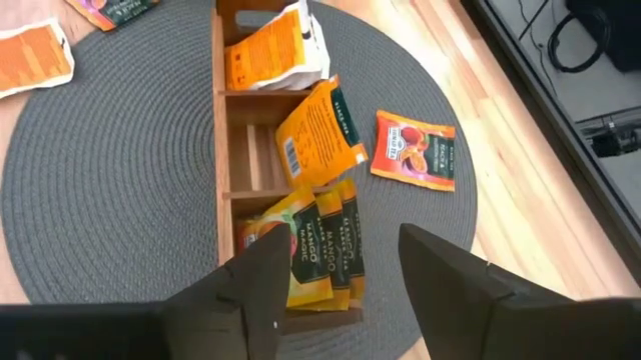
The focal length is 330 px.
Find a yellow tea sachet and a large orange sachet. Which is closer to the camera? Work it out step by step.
Yellow tea sachet: pixel (322, 149), depth ≈ 21.7 cm
Large orange sachet: pixel (415, 143), depth ≈ 29.2 cm
Compare the depths: 21.7 < 29.2
Closer to the camera: yellow tea sachet
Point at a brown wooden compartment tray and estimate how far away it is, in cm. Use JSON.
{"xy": [250, 111], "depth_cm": 24.7}
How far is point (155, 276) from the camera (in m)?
0.216
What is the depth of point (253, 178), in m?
0.250
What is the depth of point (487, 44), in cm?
37.3
